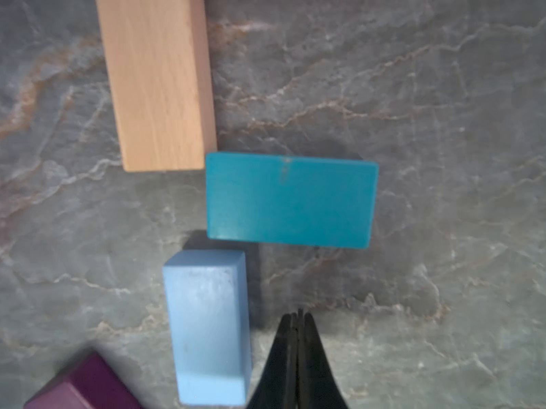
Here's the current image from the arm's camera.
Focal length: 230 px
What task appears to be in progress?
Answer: Picking up or arranging blocks
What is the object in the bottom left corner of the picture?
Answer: It appears to be a dark purple block, only partly in view.
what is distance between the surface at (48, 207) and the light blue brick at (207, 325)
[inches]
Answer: 3.3 in
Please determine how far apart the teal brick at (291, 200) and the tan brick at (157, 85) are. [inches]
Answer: 2.3 in
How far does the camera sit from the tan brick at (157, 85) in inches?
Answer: 3.1 in
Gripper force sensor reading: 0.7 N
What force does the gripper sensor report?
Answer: The gripper sensor reports a force of 0.7 N.
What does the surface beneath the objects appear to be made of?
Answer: The surface appears to be made of grey veined stone, such as marble, or an imitation of it.
